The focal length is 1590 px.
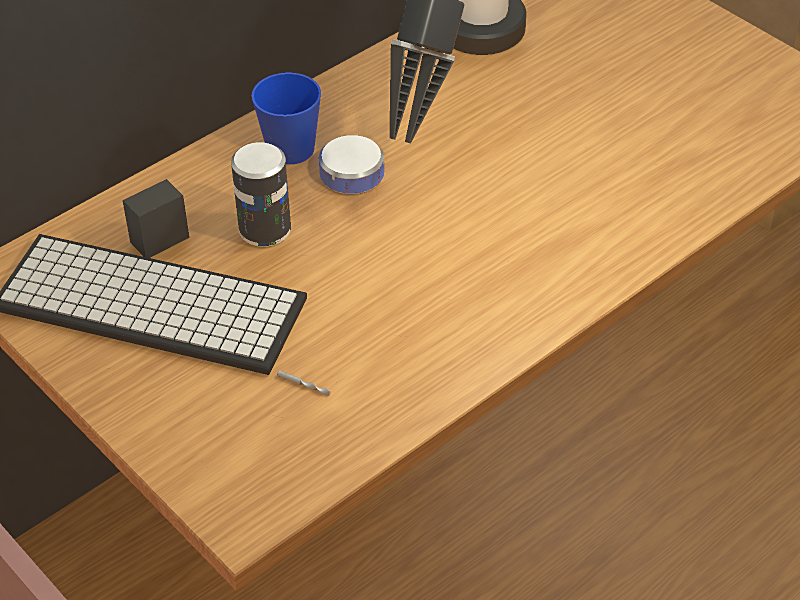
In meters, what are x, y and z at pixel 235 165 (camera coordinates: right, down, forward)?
(-0.199, -0.163, 1.916)

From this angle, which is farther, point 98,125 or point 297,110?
point 98,125

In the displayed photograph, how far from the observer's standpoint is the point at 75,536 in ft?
9.239

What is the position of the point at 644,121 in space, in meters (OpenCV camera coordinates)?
(0.332, -0.243, 2.154)

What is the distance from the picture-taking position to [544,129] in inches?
84.44

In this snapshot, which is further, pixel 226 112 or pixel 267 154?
pixel 226 112

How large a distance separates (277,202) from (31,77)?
53.0 cm

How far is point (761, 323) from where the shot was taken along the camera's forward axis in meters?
3.156

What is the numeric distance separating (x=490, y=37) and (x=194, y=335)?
2.187ft

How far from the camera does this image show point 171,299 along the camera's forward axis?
190.6 centimetres

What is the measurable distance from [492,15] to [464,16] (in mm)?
40

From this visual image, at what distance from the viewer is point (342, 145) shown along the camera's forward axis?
2.073 meters

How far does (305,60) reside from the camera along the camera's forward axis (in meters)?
2.642

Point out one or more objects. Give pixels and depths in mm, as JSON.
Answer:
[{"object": "box", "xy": [156, 218], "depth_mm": 1947}]

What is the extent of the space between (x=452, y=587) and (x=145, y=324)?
1049mm

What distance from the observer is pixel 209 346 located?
1852 mm

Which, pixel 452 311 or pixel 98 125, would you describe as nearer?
pixel 452 311

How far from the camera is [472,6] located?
7.325 feet
